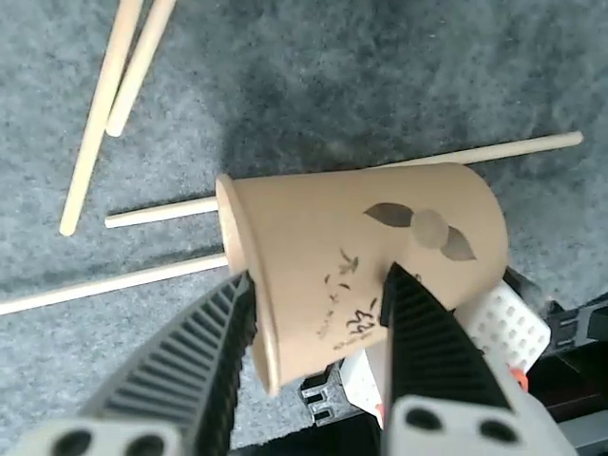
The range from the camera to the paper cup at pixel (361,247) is 0.132 m.
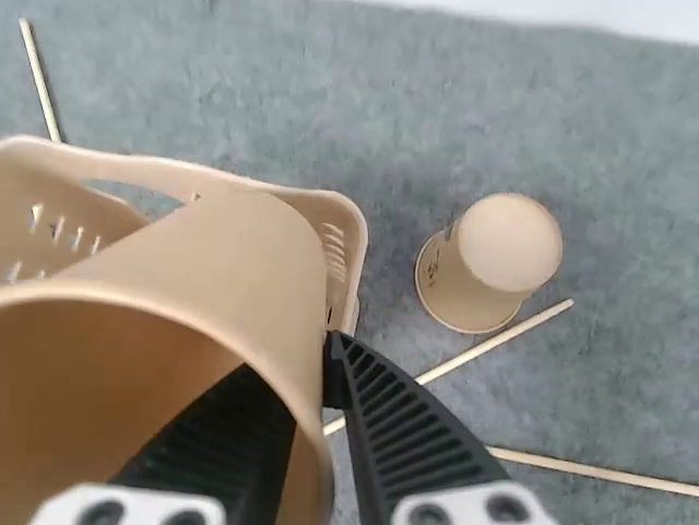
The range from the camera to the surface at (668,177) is 0.351 m.
